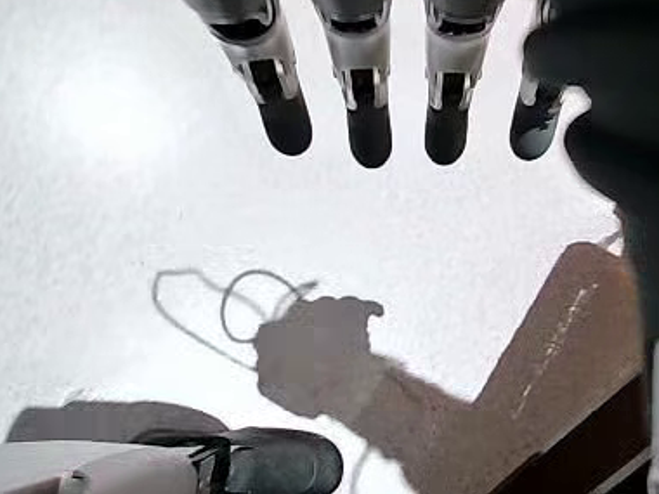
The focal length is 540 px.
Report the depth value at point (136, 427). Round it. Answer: I'd estimate 50 centimeters.
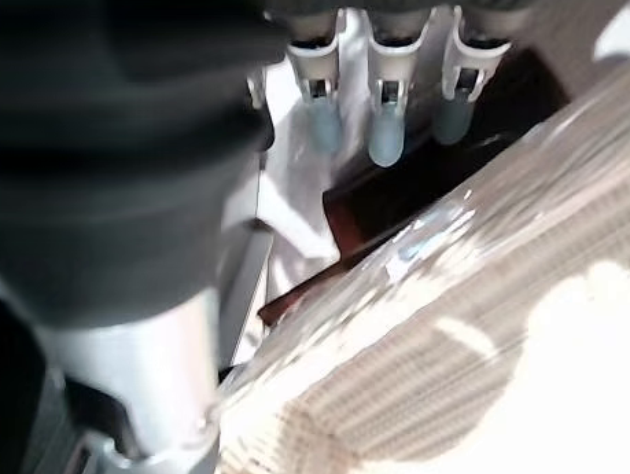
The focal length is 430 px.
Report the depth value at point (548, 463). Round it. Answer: I'd estimate 25 centimeters.
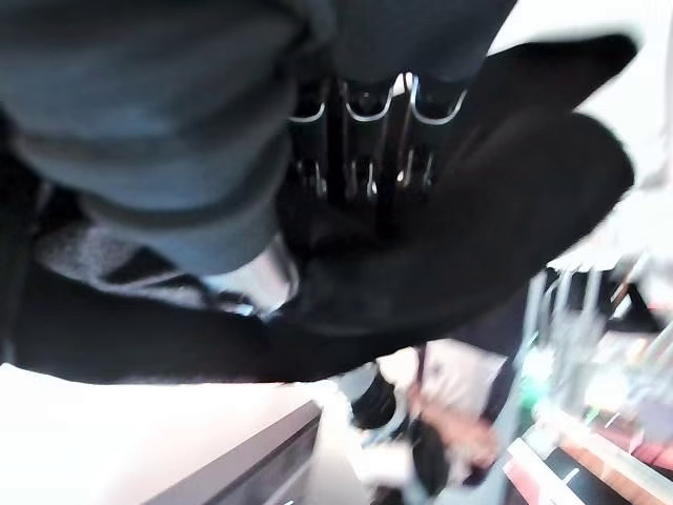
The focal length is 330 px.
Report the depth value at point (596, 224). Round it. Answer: I'd estimate 13 centimeters.
